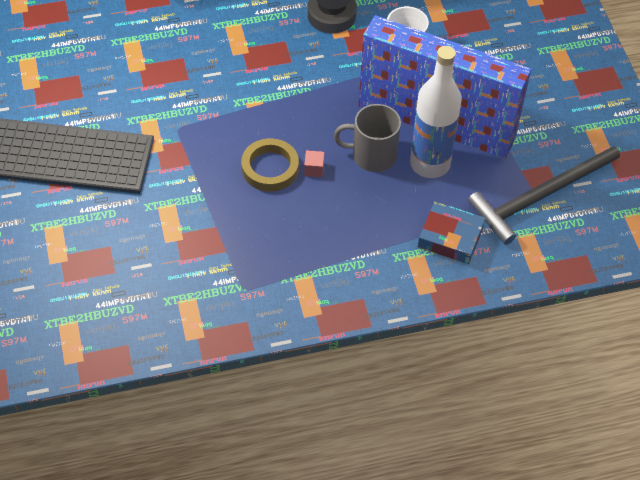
### i need the depth for the box @ 451,232
[a] 1.31 m
[b] 2.32 m
[b]

### Is the hammer @ 536,194 out past 1 m from the camera?
[a] No
[b] Yes
[b]

### Roughly how far is the mug @ 373,127 from the box @ 451,232 in the actual scene?
[a] 0.47 m
[b] 0.27 m
[b]

